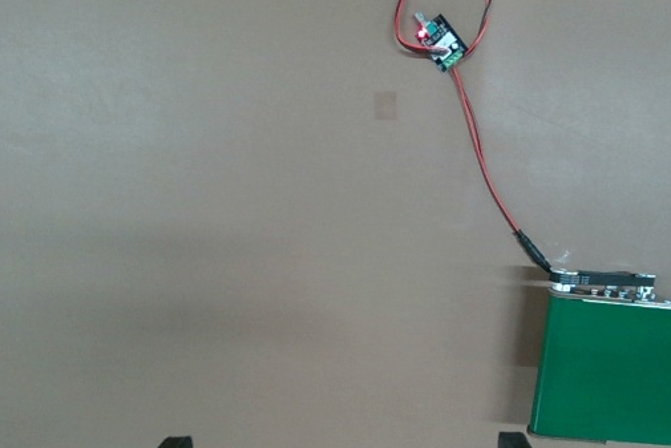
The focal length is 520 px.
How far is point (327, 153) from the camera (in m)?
0.560
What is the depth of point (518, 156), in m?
0.563
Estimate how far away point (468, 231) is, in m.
0.575
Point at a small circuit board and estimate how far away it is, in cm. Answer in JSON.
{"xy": [437, 33], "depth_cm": 53.8}
